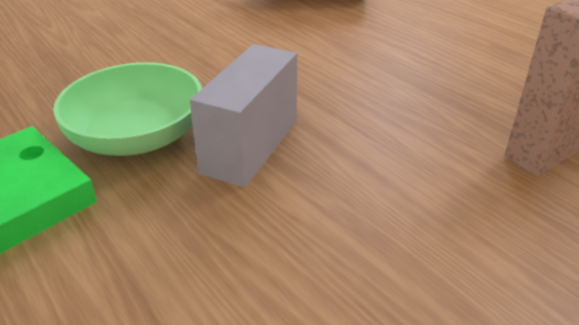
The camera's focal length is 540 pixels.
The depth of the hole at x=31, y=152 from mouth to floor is 0.6 centimetres.
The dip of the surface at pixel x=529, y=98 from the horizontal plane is 90°.
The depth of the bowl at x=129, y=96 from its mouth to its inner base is 2.0 centimetres.
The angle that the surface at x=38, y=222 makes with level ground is 90°.
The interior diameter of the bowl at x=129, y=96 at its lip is 8.0 centimetres.
